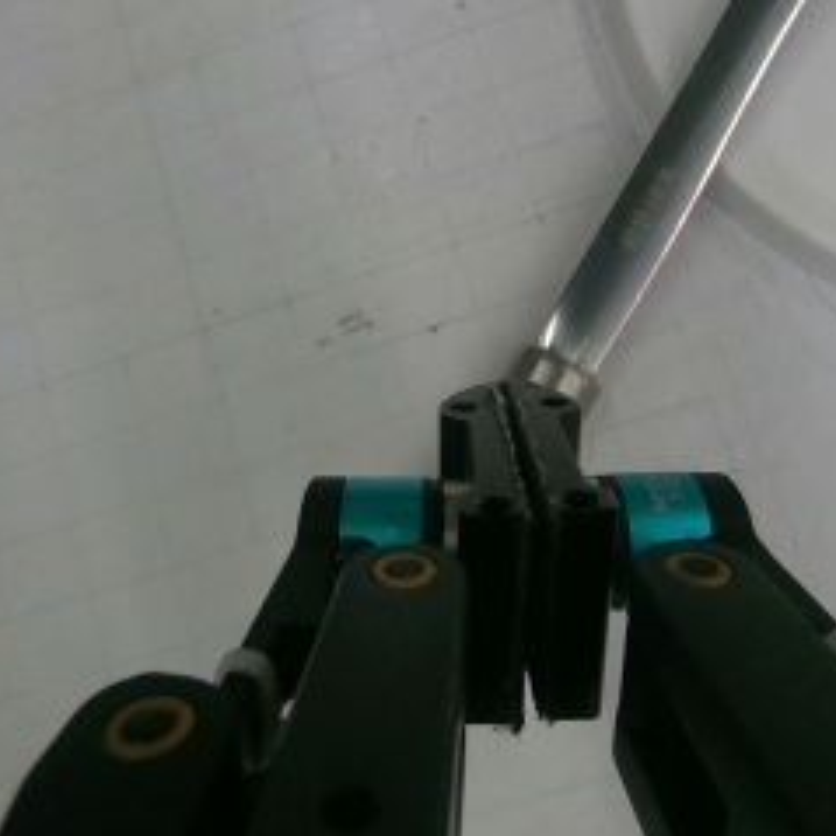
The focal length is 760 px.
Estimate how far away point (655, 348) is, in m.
0.191
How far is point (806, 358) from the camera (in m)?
0.187
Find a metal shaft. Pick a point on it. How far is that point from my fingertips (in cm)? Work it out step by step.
Where the fingertips would meet: at (483, 462), depth ≈ 11.2 cm
Metal shaft: at (641, 229), depth ≈ 18.0 cm
Ahead = object depth − fingertip depth = 18.0 − 11.2 = 6.8 cm
Right of the fingertips ≈ 4.3 cm
Down from the fingertips ≈ -5.1 cm
Distance = √(ahead² + right² + down²) = √(6.8² + 4.3² + (-5.1)²) = 9.5 cm
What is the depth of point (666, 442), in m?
0.188
